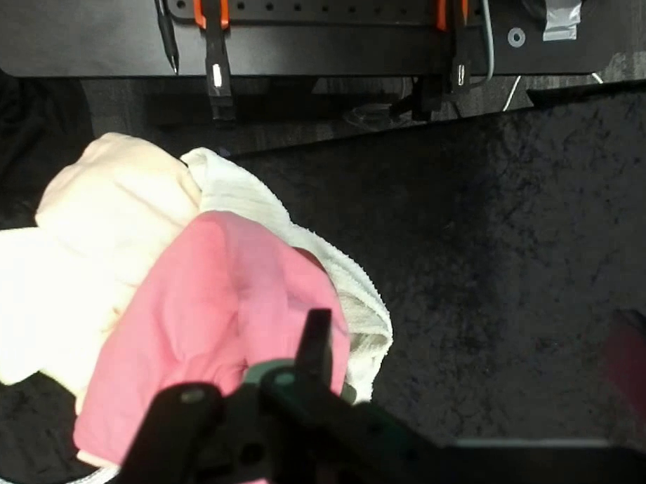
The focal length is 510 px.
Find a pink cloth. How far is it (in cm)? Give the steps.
Pixel: (230, 290)
Endpoints: (98, 358), (331, 283)
Apparent size = √((331 - 98)² + (358 - 283)²) = 245 px
Real size ≈ 18.7 cm
Depth = focal length × real size / apparent size = 510 × 18.7 / 245 = 38.9 cm
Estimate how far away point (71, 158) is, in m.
1.238
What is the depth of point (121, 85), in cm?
124.0
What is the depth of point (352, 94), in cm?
130.3
